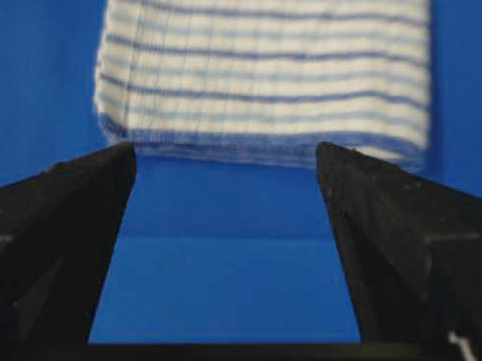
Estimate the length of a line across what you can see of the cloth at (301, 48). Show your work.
Actual size ≈ 17.7 cm
Endpoints: (102, 33), (428, 59)
Apparent size = sqrt((428 - 102)^2 + (59 - 33)^2) = 327 px
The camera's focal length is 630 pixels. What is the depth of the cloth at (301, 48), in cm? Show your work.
Depth = focal length * actual size / apparent size = 630 * 17.7 / 327 = 34.1 cm
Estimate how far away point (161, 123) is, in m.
0.330
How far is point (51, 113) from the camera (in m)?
0.344
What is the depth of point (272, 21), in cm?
35.5
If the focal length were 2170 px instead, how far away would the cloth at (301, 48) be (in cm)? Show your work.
Depth = focal length * actual size / apparent size = 2170 * 17.7 / 327 = 117.5 cm
